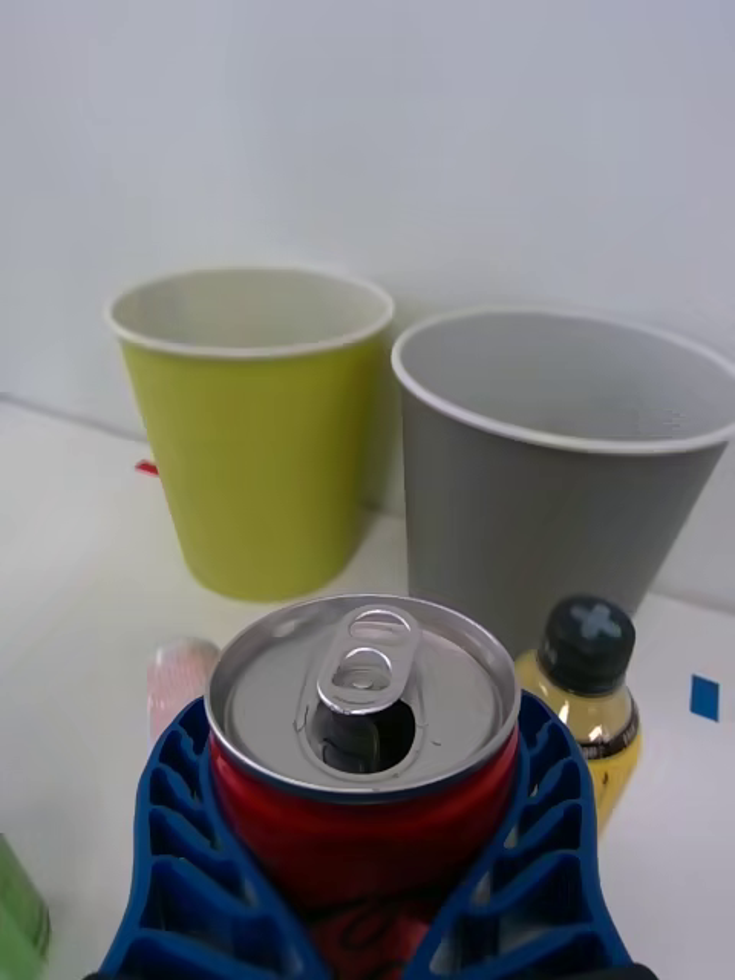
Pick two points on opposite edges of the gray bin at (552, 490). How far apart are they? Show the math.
Actual size ≈ 17.2 cm
Opposite edges: (405, 483), (706, 483)
Apparent size = 706 - 405 = 301 px
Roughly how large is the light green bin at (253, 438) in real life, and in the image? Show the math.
Actual size ≈ 28.2 cm
Opposite edges: (250, 268), (250, 601)
Apparent size = 601 - 268 = 333 px
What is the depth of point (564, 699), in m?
0.22
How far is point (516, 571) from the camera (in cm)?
34.8
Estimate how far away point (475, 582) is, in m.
0.37
